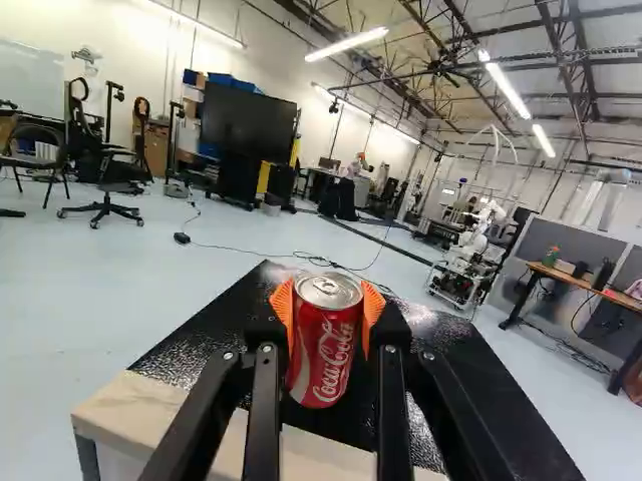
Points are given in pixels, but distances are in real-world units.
line length the spot at pixel <68, 409> to the spot at pixel <293, 95> - 675 centimeters
deeper of the spot at pixel <227, 379> and the spot at pixel <420, 87> - The spot at pixel <420, 87>
the spot at pixel <68, 409> depth value - 80 centimeters
distance between the spot at pixel <104, 18> and the spot at pixel <352, 94> - 517 centimeters
farther object (the spot at pixel <266, 33> | the spot at pixel <104, 18>) - The spot at pixel <266, 33>
depth to the spot at pixel <352, 94> - 653 centimeters
the spot at pixel <293, 95> range from camera - 592 centimeters
